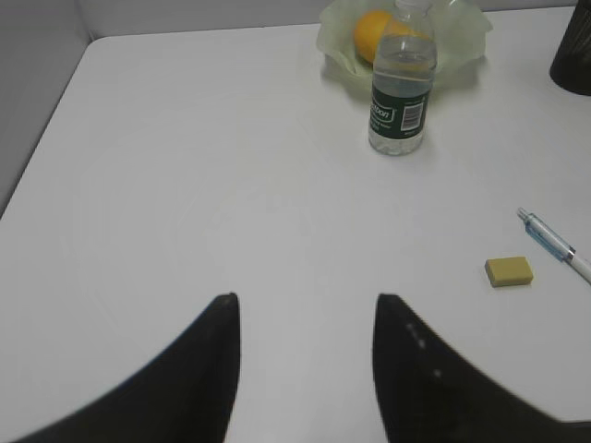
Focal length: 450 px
**Question:** If the bottle @ column 404, row 62 were moved halfway toward the yellow eraser, would it then be left of the yellow eraser in the camera's view?
**Answer:** yes

**Question:** If you crop this photo from the bottom edge upward, is the bottle @ column 404, row 62 the last of the two to be cut away, compared with the yellow eraser?
**Answer:** yes

**Question:** If this photo were flipped horizontally, left to right, would the yellow eraser be on the left or right side of the bottle @ column 404, row 62?
**Answer:** left

